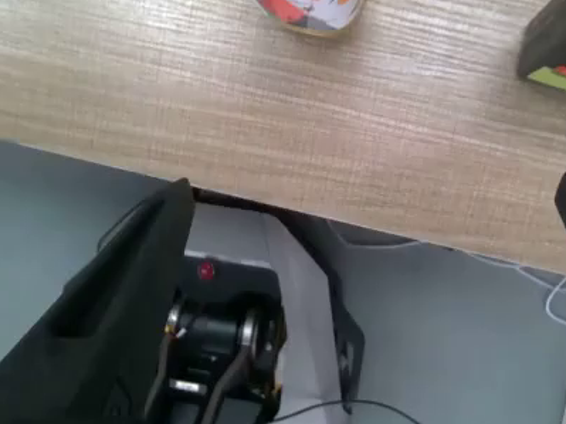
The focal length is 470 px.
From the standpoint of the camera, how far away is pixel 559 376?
95.8 cm

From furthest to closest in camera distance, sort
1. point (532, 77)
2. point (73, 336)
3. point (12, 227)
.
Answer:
1. point (12, 227)
2. point (532, 77)
3. point (73, 336)

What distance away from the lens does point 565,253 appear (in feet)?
0.837

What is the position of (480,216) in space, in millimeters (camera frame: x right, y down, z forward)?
(117, 3, 264)

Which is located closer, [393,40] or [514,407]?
[393,40]

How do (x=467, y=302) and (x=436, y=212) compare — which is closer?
(x=436, y=212)

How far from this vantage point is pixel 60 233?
1163 millimetres

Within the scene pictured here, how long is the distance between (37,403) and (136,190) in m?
1.088

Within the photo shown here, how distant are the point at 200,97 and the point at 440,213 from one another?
16.1cm

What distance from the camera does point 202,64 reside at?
0.289m

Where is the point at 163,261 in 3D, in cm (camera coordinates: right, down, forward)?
(-2.5, 1.1, 10.2)

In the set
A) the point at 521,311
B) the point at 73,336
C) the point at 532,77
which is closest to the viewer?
the point at 73,336

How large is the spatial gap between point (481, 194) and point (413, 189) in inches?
1.57

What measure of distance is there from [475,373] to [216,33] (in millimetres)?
976

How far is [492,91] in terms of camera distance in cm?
25.4

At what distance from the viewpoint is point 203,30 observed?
0.286 meters

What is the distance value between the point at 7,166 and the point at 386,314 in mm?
956

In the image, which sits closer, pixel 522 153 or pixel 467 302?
pixel 522 153

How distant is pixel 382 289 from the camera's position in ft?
3.365

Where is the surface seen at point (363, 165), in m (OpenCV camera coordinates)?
(0.049, -0.028, 0.275)

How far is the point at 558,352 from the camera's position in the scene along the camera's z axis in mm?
955

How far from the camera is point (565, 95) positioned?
0.246 metres

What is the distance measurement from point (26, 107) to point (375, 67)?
22.4 centimetres
